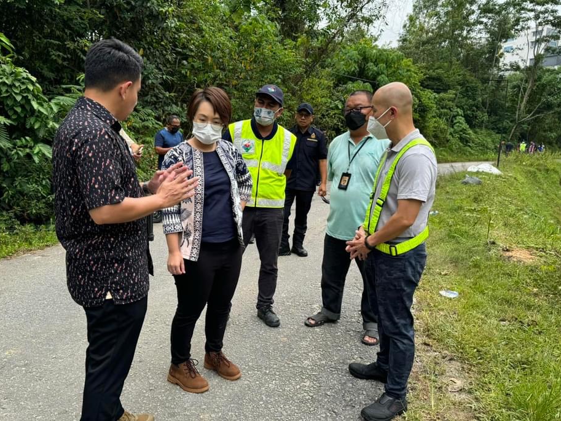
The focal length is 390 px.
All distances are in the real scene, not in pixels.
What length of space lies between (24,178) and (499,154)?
19928 millimetres

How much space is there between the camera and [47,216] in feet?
19.6

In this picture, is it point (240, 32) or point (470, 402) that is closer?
point (470, 402)

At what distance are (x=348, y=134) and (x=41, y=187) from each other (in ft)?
15.8

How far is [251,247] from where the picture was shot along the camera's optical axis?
18.2 feet

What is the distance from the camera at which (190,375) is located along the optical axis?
8.25ft

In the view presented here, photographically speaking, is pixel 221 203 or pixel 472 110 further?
pixel 472 110

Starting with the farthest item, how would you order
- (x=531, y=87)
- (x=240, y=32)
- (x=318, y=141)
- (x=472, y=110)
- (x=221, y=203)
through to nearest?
(x=472, y=110) → (x=531, y=87) → (x=240, y=32) → (x=318, y=141) → (x=221, y=203)

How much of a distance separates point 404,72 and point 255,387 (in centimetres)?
1966

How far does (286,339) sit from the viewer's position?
322 centimetres

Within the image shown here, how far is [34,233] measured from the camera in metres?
5.54

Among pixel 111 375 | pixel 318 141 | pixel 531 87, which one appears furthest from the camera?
pixel 531 87

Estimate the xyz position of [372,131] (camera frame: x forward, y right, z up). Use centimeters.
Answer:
(251, 60, 52)

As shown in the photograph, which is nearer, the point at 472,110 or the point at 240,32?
the point at 240,32

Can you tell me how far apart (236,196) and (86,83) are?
3.48 ft

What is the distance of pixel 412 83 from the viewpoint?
20.6 meters

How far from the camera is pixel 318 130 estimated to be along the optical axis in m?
5.55

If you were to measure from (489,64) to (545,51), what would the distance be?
11.6m

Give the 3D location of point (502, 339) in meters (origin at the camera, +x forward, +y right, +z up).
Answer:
(3.17, 1.83, -1.06)

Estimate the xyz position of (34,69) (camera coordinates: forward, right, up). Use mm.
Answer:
(7018, -4482, 2559)

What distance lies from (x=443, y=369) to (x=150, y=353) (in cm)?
217

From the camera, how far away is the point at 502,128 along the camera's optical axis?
36.0 meters

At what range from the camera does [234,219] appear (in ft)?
7.81
